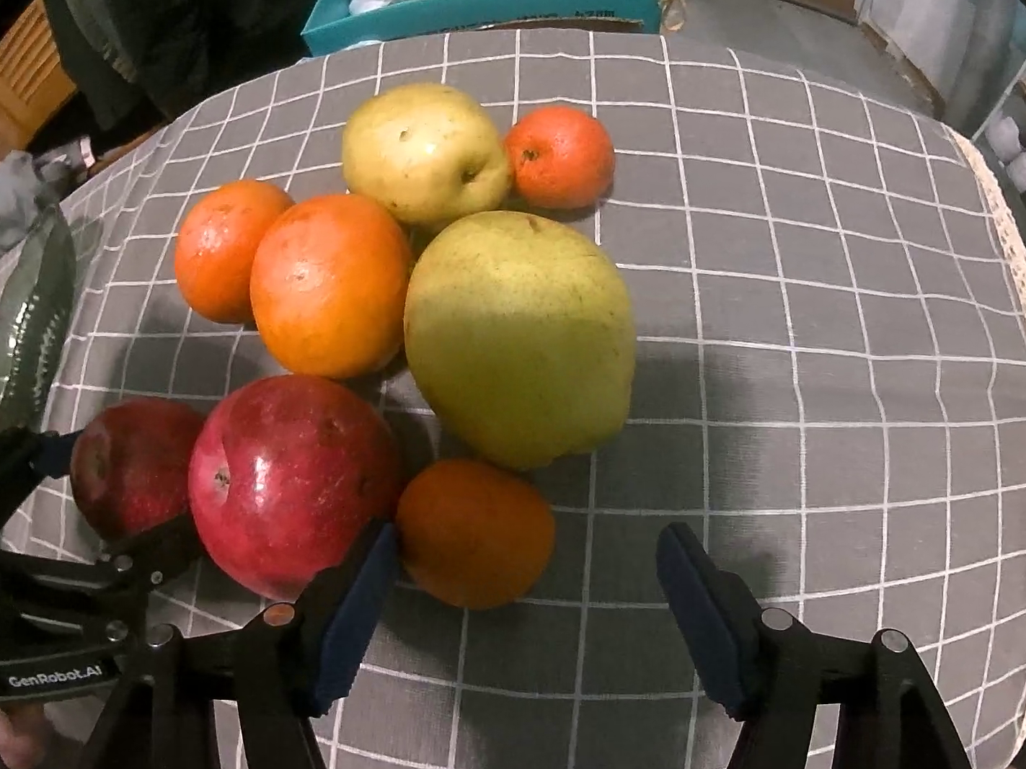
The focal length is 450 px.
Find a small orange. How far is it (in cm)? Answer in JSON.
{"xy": [476, 532], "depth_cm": 10.9}
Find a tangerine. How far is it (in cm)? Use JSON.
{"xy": [559, 156], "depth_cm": 14.0}
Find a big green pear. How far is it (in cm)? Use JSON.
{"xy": [518, 335], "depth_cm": 10.6}
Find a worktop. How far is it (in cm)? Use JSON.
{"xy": [797, 310], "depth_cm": 15.6}
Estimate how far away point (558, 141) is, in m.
0.138
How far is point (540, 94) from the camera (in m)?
0.183
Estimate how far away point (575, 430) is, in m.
0.115
